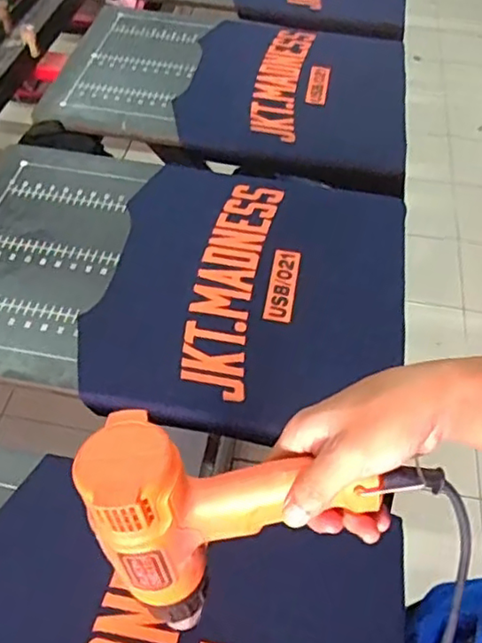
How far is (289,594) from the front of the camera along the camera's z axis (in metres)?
0.546

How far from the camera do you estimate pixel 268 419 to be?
680 millimetres

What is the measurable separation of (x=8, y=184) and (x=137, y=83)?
1.114 ft

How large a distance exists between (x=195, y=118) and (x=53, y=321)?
18.79 inches

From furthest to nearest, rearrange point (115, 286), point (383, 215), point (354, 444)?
1. point (383, 215)
2. point (115, 286)
3. point (354, 444)

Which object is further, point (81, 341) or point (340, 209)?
point (340, 209)

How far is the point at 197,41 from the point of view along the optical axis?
1206mm

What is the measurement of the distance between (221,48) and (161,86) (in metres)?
0.179

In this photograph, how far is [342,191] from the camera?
0.933 metres

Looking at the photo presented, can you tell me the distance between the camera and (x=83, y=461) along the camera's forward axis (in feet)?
1.232

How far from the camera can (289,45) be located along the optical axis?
1.223 metres

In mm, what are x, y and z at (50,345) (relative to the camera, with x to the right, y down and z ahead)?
(-222, 27, 719)

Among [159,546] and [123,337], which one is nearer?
[159,546]

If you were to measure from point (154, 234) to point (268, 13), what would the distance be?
36.10 inches

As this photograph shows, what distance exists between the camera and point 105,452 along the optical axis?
14.81 inches

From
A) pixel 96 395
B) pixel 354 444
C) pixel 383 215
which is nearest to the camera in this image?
pixel 354 444

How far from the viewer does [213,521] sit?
1.318 feet

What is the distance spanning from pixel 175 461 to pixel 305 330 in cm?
41.6

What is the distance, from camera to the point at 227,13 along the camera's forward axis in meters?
1.363

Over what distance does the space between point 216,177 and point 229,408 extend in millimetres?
414

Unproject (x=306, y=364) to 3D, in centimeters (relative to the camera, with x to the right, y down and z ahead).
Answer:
(7.7, 5.0, 72.8)

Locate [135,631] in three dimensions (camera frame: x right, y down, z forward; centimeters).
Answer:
(-9.0, 26.3, 53.2)

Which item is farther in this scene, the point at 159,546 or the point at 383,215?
the point at 383,215
